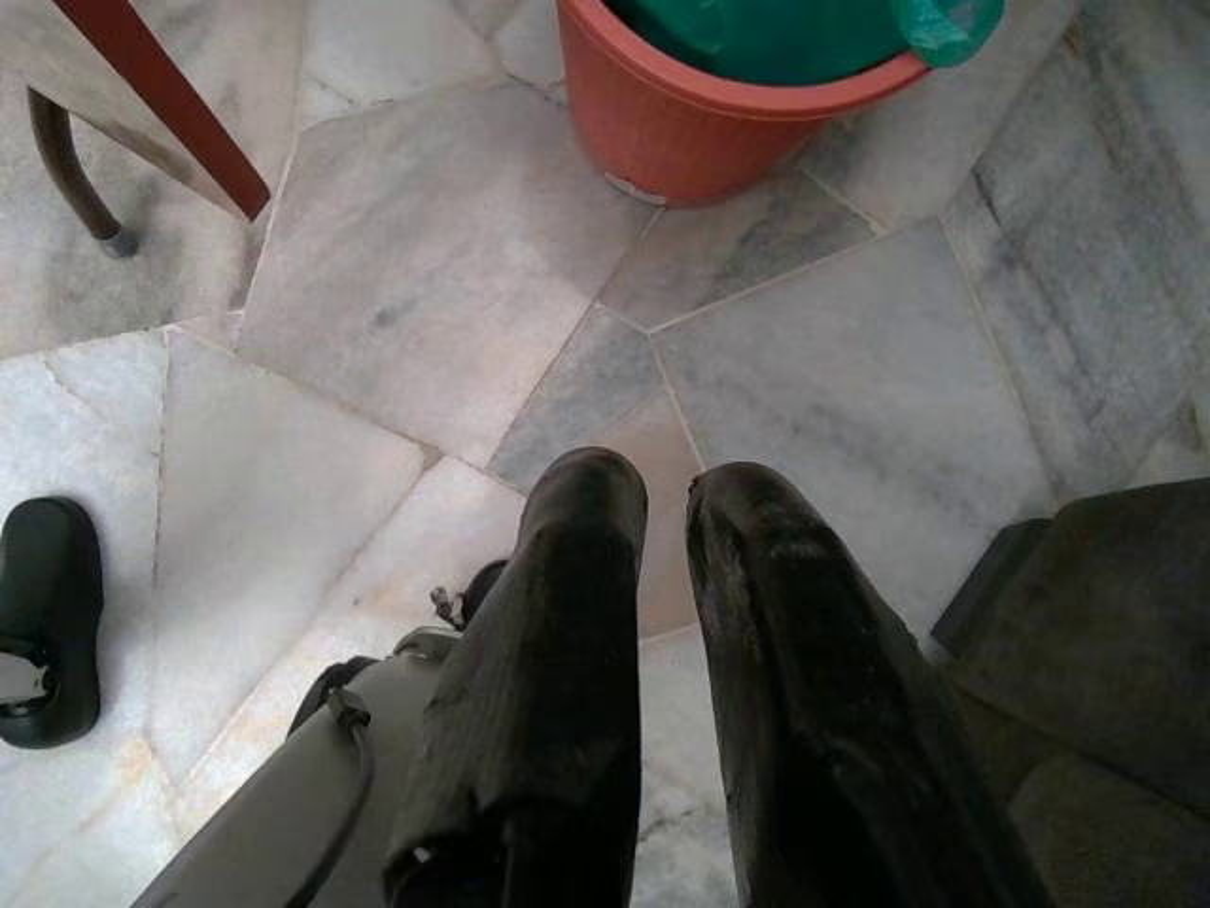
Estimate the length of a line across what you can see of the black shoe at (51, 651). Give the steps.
Actual size ~ 19.2 cm
Edge pixels: (51, 496), (51, 746)
Size in pixels = 746 - 496 = 250 px
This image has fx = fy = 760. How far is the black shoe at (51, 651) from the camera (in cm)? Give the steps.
Depth = focal length * actual size / size in pixels = 760 * 19.2 / 250 = 58.4 cm
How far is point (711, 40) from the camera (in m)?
0.423
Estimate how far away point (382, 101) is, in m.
0.633
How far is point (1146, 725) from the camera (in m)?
0.408
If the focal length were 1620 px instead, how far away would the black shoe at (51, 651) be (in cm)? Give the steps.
Depth = focal length * actual size / size in pixels = 1620 * 19.2 / 250 = 124.4 cm
